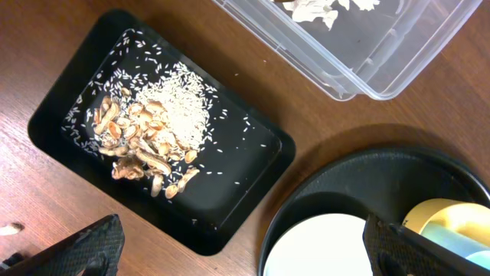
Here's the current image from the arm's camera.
the black tray at x=201, y=218 horizontal side vs hand: Left
fingers to the black tray at x=201, y=218 forward along the gripper's pointing direction: 19.1 cm
